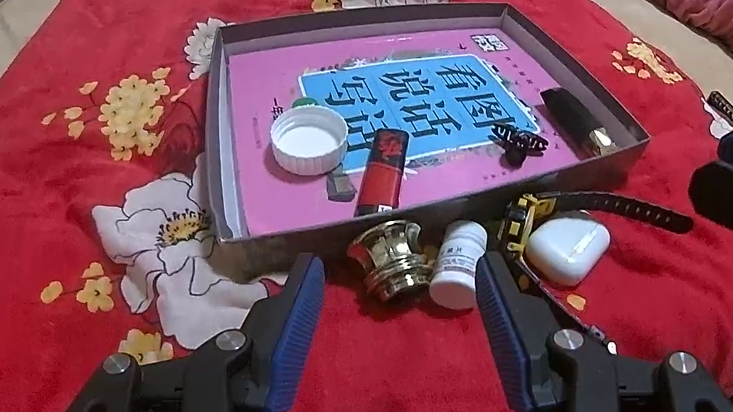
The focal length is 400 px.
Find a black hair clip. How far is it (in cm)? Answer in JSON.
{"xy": [518, 143], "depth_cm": 27.4}
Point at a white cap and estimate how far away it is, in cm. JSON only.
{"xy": [308, 138], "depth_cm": 26.2}
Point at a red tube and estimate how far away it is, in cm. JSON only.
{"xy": [382, 172], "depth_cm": 24.4}
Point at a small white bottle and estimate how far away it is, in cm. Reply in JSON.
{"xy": [460, 263], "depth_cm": 20.0}
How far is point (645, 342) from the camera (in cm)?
18.9
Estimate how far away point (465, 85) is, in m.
0.336
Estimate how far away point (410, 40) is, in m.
0.381
